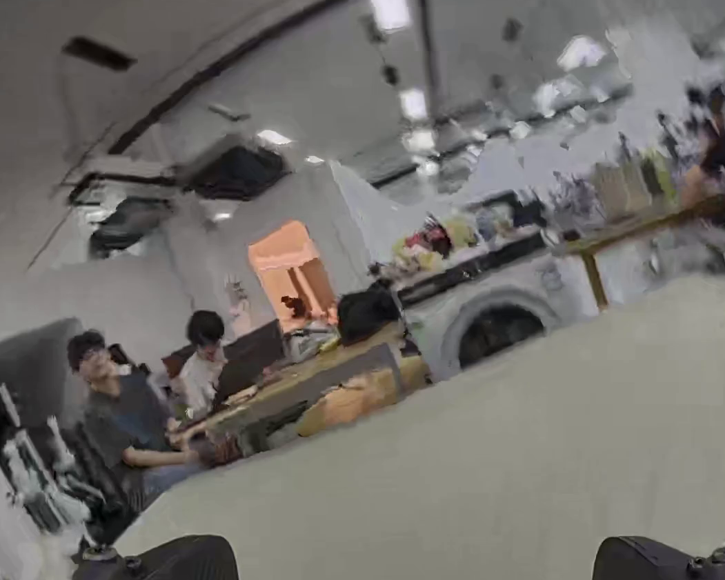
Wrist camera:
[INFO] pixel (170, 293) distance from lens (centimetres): 610
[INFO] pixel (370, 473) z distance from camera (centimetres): 73
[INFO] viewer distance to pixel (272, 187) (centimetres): 657
